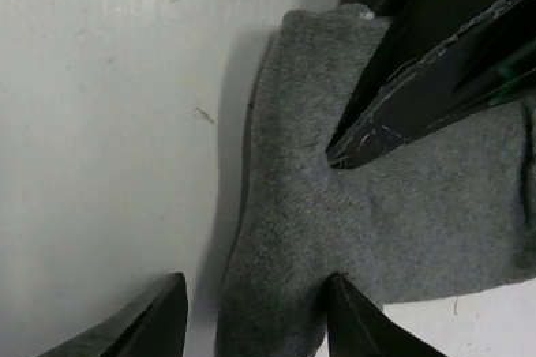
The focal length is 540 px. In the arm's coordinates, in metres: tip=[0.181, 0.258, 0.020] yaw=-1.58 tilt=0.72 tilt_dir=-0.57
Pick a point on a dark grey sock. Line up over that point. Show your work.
Dark grey sock: at (482, 206)
Where the gripper would land: (253, 287)
Error right in the picture ≈ 0.092 m
Error up in the picture ≈ 0.012 m
Picture right, in the arm's axes = (cos(yaw), sin(yaw)) = (cos(-1.58), sin(-1.58)) = (-0.009, -1.000)
Picture up, in the arm's axes = (-sin(yaw), cos(yaw)) = (1.000, -0.009)
Move = error right × picture right + error up × picture up = 0.092 × (-0.009, -1.000) + 0.012 × (1.000, -0.009) = (0.011, -0.092) m
Target = tip + move = (0.181, 0.258) + (0.011, -0.092) = (0.192, 0.166) m
Length of the move = √(0.011² + (-0.092)²) = 0.093 m
Lined up to begin with (within 0.02 m)? 0.093 ≥ 0.02, so no
